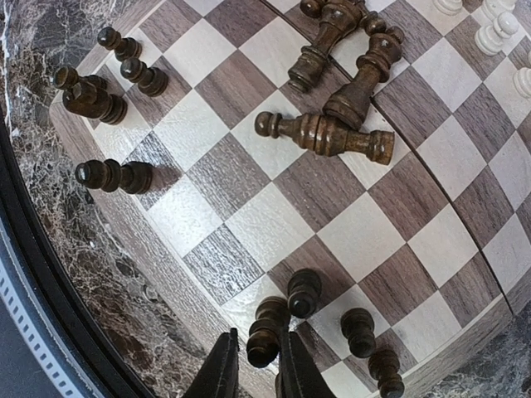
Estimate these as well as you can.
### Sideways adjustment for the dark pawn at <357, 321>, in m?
Should be 0.043 m to the right.

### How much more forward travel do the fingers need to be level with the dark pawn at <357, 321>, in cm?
About 1.6 cm along the axis.

